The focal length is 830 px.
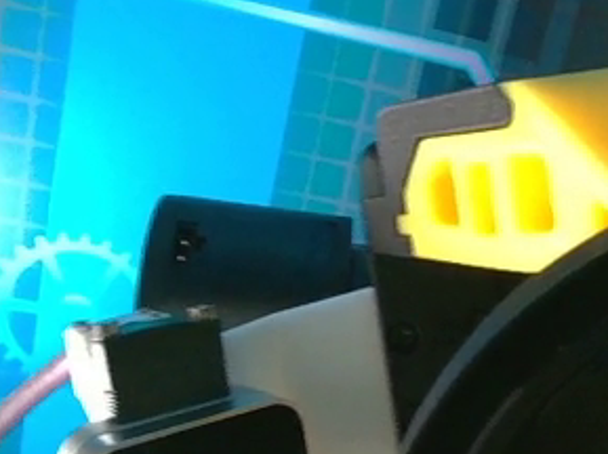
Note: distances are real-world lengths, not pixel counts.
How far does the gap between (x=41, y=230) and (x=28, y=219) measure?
1.4cm

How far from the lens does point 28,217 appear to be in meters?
0.770

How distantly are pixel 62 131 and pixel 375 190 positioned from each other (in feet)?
2.100

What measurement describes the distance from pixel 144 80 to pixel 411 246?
629 mm

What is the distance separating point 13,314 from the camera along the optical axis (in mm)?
796

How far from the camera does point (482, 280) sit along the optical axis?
15.4 cm

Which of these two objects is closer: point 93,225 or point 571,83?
point 571,83

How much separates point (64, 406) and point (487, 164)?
0.782 meters

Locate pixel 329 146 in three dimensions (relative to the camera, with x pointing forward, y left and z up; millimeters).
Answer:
(759, -25, 74)

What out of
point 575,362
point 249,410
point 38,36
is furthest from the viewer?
point 38,36

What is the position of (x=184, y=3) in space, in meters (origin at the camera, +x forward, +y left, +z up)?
(0.721, 0.099, 0.189)

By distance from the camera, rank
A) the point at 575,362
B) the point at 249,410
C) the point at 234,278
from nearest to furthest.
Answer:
the point at 575,362 → the point at 249,410 → the point at 234,278

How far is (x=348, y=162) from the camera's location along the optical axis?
764mm

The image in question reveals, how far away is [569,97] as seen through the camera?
0.101 metres

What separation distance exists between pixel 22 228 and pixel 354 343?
0.659m

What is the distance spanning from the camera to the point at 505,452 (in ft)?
0.259

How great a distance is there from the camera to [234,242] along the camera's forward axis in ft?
0.770

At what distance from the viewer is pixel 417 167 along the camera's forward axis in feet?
0.442

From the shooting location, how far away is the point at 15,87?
73.7cm

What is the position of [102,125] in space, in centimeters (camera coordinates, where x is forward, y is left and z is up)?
(74.9, 17.2, 8.8)

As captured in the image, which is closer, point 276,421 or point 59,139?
point 276,421

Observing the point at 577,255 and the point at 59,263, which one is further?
the point at 59,263

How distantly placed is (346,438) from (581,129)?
0.093 metres
